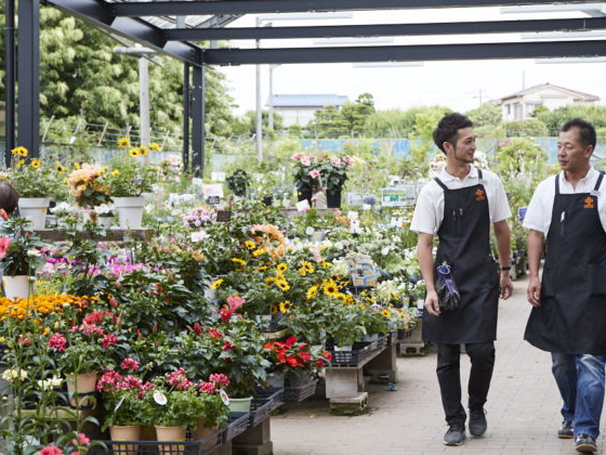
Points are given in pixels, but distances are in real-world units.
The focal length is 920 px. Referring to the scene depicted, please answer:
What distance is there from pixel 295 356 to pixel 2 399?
5.50 feet

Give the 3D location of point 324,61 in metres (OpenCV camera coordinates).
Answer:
(0.31, -2.44, 13.49)

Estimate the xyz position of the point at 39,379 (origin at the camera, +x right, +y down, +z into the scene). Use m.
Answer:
(-1.08, 0.62, 3.80)

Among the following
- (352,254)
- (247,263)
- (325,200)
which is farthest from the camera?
(325,200)

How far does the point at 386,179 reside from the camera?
16147mm

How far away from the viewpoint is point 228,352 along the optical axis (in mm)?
4083

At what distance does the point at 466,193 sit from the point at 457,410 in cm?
110

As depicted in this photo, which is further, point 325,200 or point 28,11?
point 325,200

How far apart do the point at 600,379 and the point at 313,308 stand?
6.47 ft

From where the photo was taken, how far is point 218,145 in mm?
26392

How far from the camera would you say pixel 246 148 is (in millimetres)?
25018

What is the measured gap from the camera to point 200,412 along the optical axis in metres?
3.61

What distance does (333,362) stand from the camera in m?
5.57

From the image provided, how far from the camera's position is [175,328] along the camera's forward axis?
15.0ft

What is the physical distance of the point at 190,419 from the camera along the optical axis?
11.8 ft

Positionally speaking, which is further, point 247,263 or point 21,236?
point 247,263

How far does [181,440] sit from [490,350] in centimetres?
172

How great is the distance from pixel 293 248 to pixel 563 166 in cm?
256

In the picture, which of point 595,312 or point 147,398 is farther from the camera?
point 595,312

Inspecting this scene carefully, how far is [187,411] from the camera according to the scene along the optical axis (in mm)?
3560

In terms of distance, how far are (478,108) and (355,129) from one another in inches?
336

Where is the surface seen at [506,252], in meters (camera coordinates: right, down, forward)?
(1.05, 0.13, 4.69)

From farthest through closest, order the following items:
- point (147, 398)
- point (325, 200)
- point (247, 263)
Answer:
point (325, 200) → point (247, 263) → point (147, 398)
